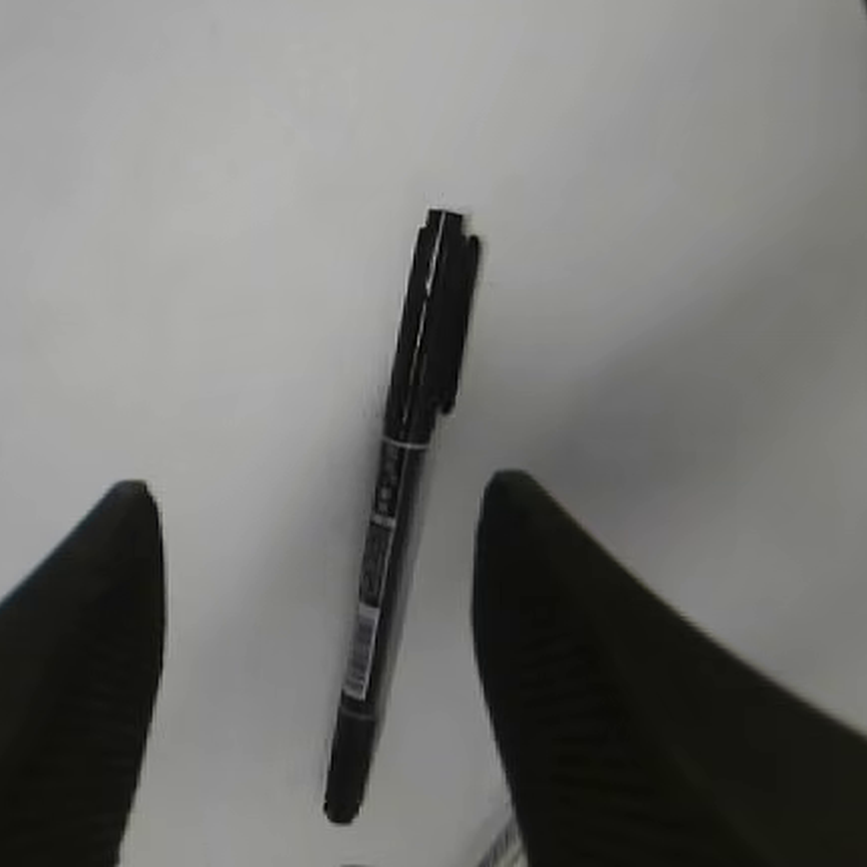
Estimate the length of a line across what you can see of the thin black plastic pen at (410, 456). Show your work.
Actual span ~ 13.9 cm
Edge pixels: (345, 823), (455, 211)
Apparent span = sqrt((455 - 345)**2 + (823 - 211)**2) = 622 px
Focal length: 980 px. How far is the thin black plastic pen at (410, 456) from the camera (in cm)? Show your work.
Depth = focal length * actual span / apparent span = 980 * 13.9 / 622 = 21.9 cm
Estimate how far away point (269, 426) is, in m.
0.220
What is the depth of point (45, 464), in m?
0.229
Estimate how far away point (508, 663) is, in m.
0.105
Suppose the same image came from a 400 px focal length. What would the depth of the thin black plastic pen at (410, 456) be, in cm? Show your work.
Depth = focal length * actual span / apparent span = 400 * 13.9 / 622 = 8.9 cm
